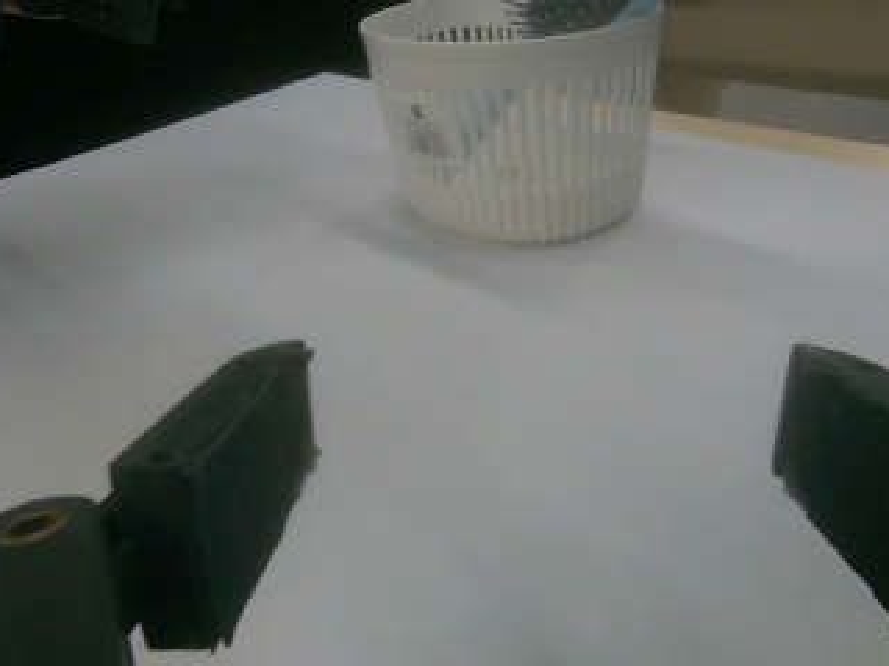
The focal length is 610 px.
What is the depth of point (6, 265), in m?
0.35
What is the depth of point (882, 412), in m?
0.08
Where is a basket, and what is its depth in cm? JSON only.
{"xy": [520, 126], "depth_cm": 28.6}
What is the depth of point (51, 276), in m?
0.33
